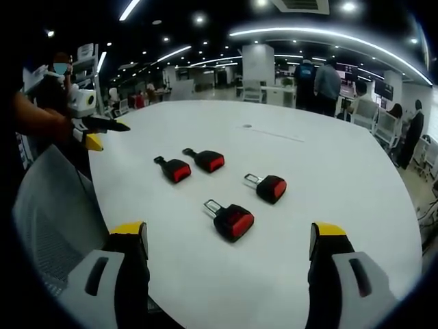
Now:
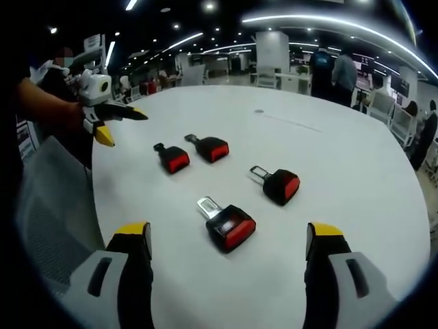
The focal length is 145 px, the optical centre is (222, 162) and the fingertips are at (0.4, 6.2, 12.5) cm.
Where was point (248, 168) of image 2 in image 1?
[242, 176]
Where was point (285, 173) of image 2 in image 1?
[273, 178]
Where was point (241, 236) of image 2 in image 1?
[243, 227]
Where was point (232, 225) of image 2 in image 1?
[236, 219]
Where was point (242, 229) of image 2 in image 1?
[244, 221]
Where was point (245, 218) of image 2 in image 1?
[245, 213]
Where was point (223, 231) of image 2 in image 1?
[230, 224]
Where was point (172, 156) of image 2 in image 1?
[175, 168]
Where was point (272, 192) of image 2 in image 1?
[263, 193]
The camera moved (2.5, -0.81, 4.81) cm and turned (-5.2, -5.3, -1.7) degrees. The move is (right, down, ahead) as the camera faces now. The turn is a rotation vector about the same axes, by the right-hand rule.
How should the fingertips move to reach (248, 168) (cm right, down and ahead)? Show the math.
In image 1: (242, 176)
Lens distortion: small
Corrected for the turn = (242, 176) rotated by (5.2, 5.3, 1.7) degrees = (256, 164)
Parallax in x = 256 − 248 = 8 px, too small to triangulate
Estimated depth ≈ 28.7 cm
Right of the camera = (x − centre x) × depth / focal length = (248 − 222) × 28.7 / 145 = 5.1 cm
Down from the camera = (y − centre y) × depth / focal length = (168 − 162) × 28.7 / 145 = 1.2 cm
Offset = (right, down, depth) − fingertips = (5.1, 1.2, 28.7) − (0.4, 6.2, 12.5) = (4.7, -5.0, 16.2) cm
Between the fingers? no
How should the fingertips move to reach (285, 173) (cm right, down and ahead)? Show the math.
In image 1: (273, 178)
Lens distortion: small
Corrected for the turn = (273, 178) rotated by (5.2, 5.3, 1.7) degrees = (288, 167)
Parallax in y = 167 − 173 = -6 px, too small to triangulate
Estimated depth ≈ 21.8 cm
Right of the camera ≈ 10.1 cm
Down from the camera ≈ 1.8 cm
Offset = (right, down, depth) − fingertips = (10.1, 1.8, 21.8) − (0.4, 6.2, 12.5) = (9.7, -4.4, 9.3) cm
Between the fingers? no
